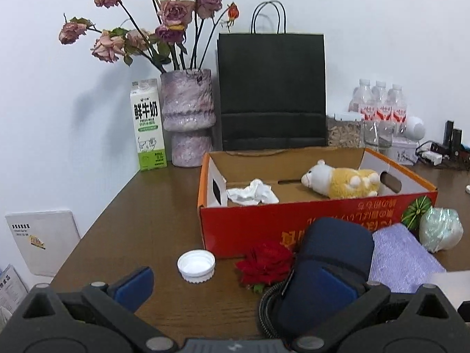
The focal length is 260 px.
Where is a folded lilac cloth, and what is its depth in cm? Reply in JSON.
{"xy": [401, 259], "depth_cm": 23.6}
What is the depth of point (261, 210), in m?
0.270
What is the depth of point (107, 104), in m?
0.660
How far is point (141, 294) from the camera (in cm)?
12.1
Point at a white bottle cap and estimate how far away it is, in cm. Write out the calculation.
Pixel: (196, 266)
Opposite edges: (177, 266), (215, 266)
Size in the image = 215 - 177 = 38 px
Real size: about 4.1 cm
Depth = focal length * real size / size in the image = 260 * 4.1 / 38 = 28.1 cm
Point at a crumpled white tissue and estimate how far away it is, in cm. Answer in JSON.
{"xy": [254, 191], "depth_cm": 43.0}
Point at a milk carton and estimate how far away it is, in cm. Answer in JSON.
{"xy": [148, 126], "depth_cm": 60.0}
